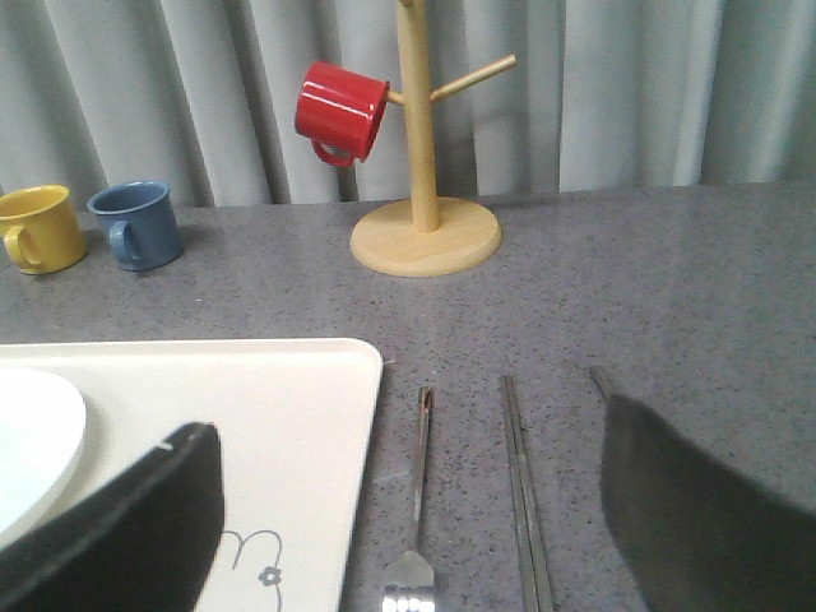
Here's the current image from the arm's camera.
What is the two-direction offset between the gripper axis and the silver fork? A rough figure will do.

0cm left / 18cm down.

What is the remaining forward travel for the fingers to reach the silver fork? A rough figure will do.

15cm.

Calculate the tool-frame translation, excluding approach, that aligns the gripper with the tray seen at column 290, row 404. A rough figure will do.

8cm left / 15cm down.

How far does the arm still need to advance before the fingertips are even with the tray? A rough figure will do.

28cm.

